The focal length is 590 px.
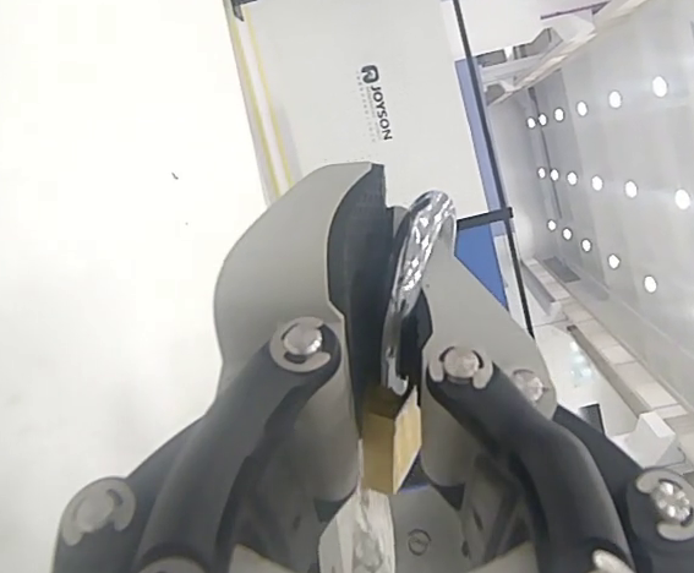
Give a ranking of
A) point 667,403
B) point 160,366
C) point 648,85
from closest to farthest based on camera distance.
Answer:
point 160,366 < point 648,85 < point 667,403

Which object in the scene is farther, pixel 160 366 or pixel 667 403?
pixel 667 403

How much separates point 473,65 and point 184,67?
2598 millimetres

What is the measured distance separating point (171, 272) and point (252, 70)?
9.147ft

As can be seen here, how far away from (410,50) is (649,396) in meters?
4.828

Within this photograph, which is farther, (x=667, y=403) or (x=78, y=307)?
(x=667, y=403)

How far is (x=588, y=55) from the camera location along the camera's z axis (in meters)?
5.904

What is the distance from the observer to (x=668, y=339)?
5.997 meters

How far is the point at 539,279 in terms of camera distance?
6.664 m

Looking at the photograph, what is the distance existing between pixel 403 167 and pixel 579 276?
462.0 centimetres

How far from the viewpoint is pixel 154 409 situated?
0.374m

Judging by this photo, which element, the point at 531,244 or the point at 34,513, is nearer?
the point at 34,513

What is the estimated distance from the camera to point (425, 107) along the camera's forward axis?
2875 mm

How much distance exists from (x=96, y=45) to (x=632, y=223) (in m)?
6.540

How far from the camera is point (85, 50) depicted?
1.161 ft

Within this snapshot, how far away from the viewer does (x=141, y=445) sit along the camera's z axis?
1.167 feet

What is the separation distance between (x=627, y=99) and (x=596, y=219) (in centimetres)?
159.6

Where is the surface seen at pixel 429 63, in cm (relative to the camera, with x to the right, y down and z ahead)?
(40.8, -111.8, 281.7)

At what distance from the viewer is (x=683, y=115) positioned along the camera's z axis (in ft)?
15.116

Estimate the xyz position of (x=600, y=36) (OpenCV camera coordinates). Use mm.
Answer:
(2606, -2568, 5560)

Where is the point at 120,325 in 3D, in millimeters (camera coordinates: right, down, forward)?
(-129, 21, 352)

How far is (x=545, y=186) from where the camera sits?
21.610 feet

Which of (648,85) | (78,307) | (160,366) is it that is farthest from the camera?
(648,85)
